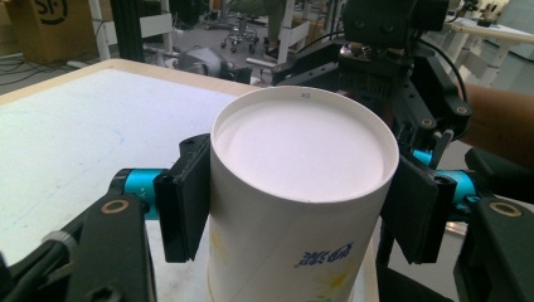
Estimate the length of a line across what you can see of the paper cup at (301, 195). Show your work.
Real size ≈ 5.2 cm
Opposite edges: (211, 193), (384, 197)
Size in pixels = √((384 − 211)² + (197 − 193)²) = 173 px
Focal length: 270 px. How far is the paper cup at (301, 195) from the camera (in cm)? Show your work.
Depth = focal length × real size ÷ size in pixels = 270 × 5.2 ÷ 173 = 8.1 cm
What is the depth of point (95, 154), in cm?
32.3
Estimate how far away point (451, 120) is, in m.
0.152
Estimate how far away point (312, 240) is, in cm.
7.5
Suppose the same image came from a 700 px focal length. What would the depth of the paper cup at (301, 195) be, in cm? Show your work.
Depth = focal length × real size ÷ size in pixels = 700 × 5.2 ÷ 173 = 21.0 cm
